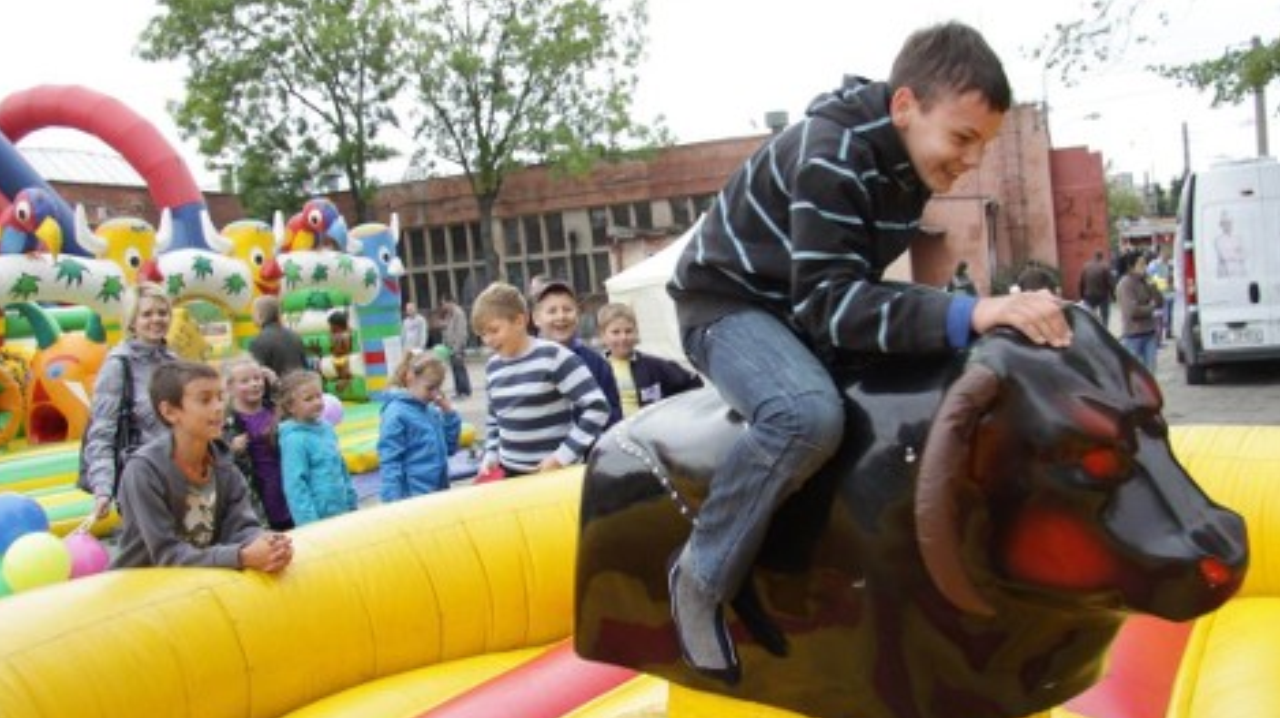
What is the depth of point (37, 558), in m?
4.105
